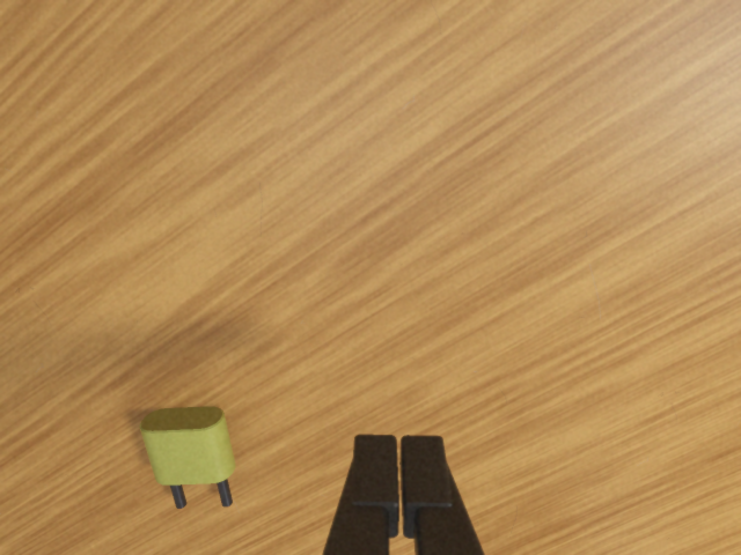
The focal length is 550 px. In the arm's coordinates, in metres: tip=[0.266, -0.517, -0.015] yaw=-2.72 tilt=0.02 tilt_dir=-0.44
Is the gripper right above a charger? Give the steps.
Charger: at (189, 449)
Spot straight below the gripper: (394, 321)
Error right in the picture ~ -0.074 m
Error up in the picture ~ -0.047 m
Picture right, in the arm's axes = (cos(yaw), sin(yaw)) = (cos(-2.72), sin(-2.72)) = (-0.912, -0.409)
Picture up, in the arm's axes = (-sin(yaw), cos(yaw)) = (0.409, -0.912)
Move = error right * picture right + error up * picture up = -0.074 * (-0.912, -0.409) + (-0.047) * (0.409, -0.912) = (0.048, 0.073) m
New position = tip + move = (0.266, -0.517) + (0.048, 0.073) = (0.314, -0.444) m
Distance to move = sqrt(0.048**2 + 0.073**2) = 0.087 m
Lined up (within 0.02 m)? 0.087 >= 0.02, so no
